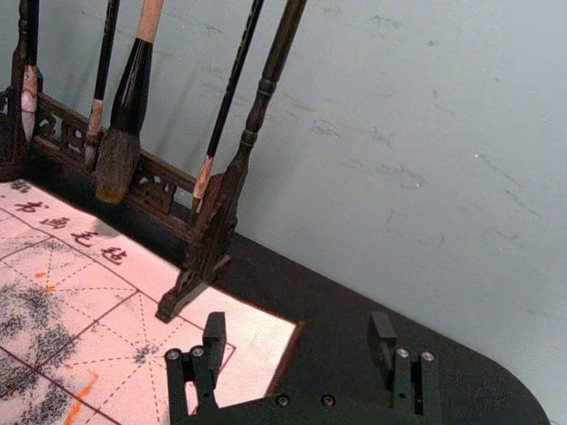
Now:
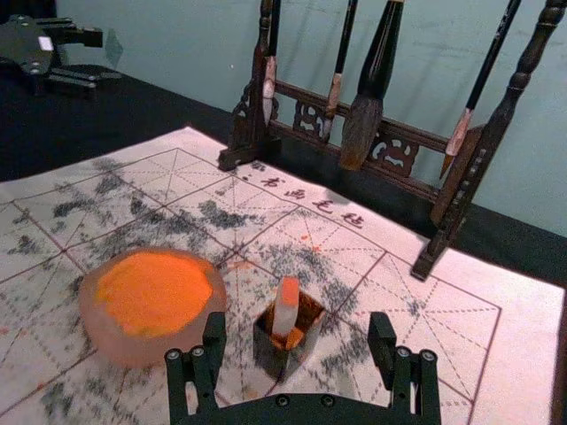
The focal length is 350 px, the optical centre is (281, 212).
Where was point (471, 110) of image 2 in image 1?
[211, 157]
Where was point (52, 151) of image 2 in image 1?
out of view
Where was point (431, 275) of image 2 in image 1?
[179, 316]
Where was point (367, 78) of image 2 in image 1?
[118, 110]
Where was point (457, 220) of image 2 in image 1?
[208, 261]
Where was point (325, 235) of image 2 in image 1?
[69, 272]
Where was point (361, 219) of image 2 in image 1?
[124, 254]
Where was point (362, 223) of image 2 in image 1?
[123, 259]
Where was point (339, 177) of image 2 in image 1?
[119, 207]
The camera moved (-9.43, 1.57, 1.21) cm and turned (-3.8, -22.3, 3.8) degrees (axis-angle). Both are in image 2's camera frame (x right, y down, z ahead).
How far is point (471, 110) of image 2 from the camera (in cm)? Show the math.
Match in image 1: (211, 157)
Lens distortion: small
With the camera's turn undone = (211, 157) rotated by (3.8, 22.3, -3.8) degrees = (345, 133)
Parallax in x = 345 − 471 = -126 px
Pixels from centre = 345 − 281 = 64 px
Depth = (focal length × move right − pixels from centre × move ahead) / parallax = (350 × (-9.43) − 64 × 1.21) / (-126) = (-3300.5 − 77.44) / (-126) = -3377.94 / (-126) = 26.8 cm
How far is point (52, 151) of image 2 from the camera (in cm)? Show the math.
Match in image 1: out of view, so can't triangulate
Depth ≈ 41.5 cm
